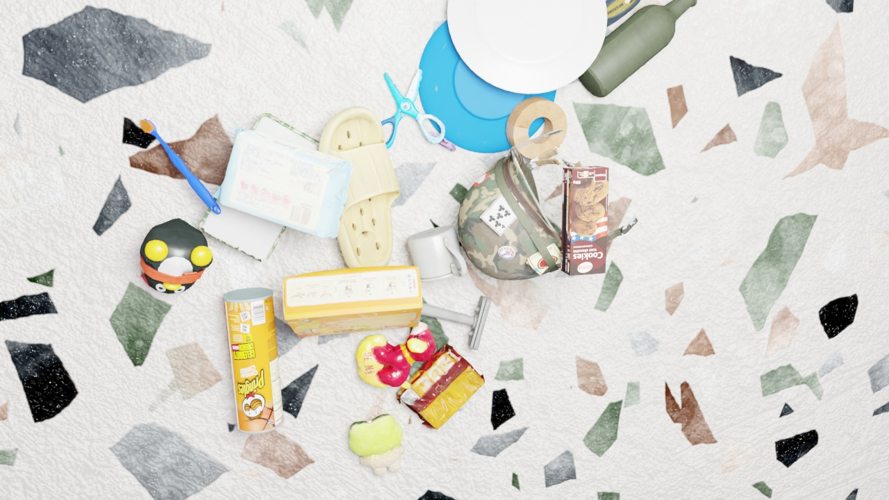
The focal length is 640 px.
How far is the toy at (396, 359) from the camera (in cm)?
104.2
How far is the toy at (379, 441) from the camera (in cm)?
107.7
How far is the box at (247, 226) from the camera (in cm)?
96.1
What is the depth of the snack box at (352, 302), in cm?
96.4
